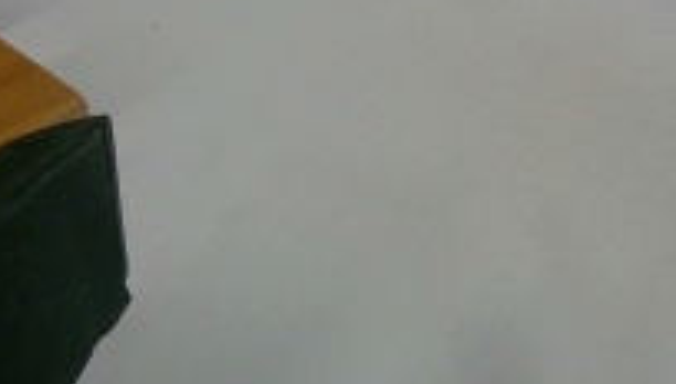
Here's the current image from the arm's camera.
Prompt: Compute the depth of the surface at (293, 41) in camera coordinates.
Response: Along the camera's viewing axis, the surface at (293, 41) is 290 mm out.

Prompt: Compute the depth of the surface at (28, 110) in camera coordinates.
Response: Along the camera's viewing axis, the surface at (28, 110) is 233 mm out.

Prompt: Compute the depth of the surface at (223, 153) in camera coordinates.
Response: Along the camera's viewing axis, the surface at (223, 153) is 248 mm out.

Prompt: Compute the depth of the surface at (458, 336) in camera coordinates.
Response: Along the camera's viewing axis, the surface at (458, 336) is 211 mm out.

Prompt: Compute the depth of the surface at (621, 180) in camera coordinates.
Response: Along the camera's viewing axis, the surface at (621, 180) is 255 mm out.

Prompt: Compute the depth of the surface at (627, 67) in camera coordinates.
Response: Along the camera's viewing axis, the surface at (627, 67) is 297 mm out.

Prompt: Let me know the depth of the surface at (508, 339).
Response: The estimated depth of the surface at (508, 339) from the camera is 211 mm.

